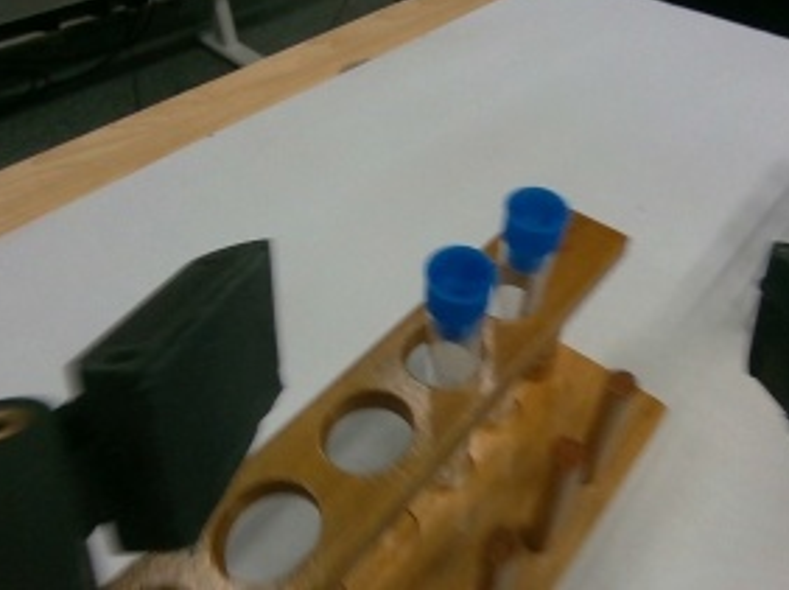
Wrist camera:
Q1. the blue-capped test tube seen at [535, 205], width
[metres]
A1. 0.014 meters.

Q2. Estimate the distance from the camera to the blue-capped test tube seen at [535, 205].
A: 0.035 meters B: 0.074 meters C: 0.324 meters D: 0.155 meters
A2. D: 0.155 meters

